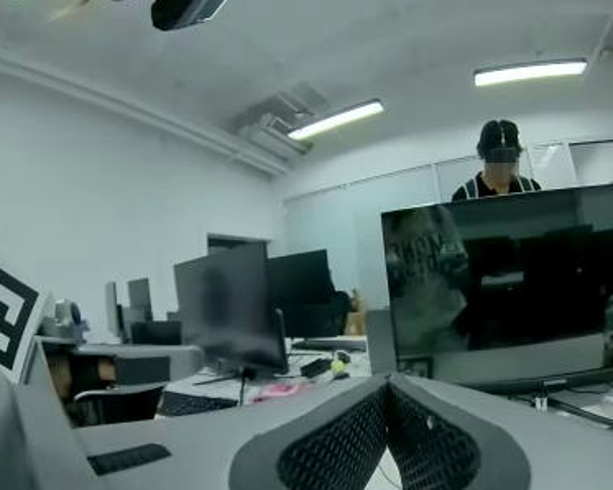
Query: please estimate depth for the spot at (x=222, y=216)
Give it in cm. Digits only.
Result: 356.3
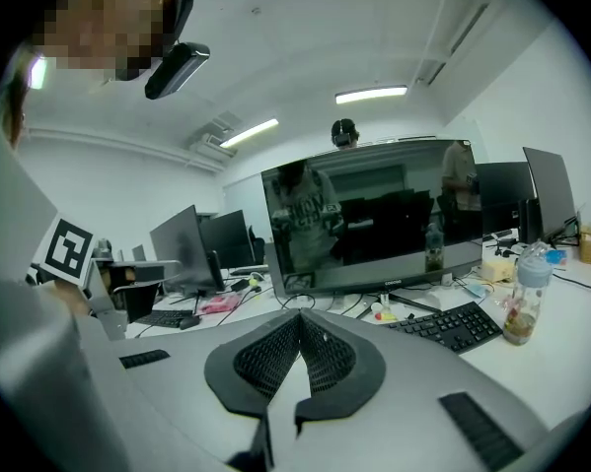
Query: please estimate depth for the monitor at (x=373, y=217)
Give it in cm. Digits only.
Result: 33.5
